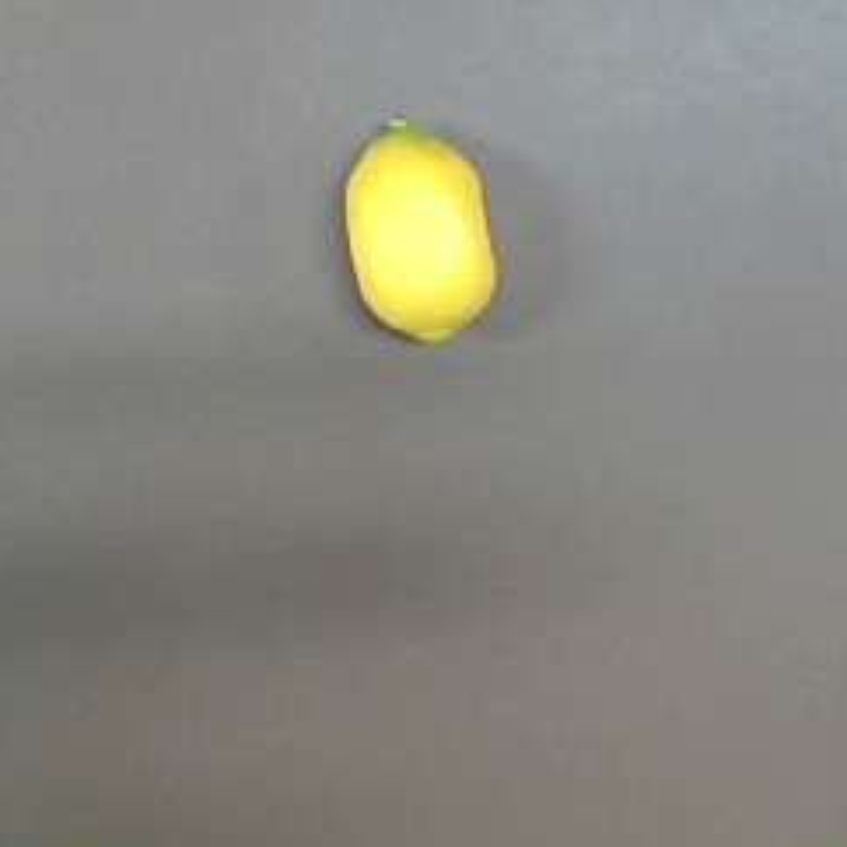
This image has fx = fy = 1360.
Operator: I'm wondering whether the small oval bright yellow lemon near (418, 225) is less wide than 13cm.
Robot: yes
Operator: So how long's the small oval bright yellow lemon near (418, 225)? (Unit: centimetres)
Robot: 9.2
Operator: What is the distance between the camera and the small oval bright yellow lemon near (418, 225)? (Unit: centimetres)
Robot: 53.0
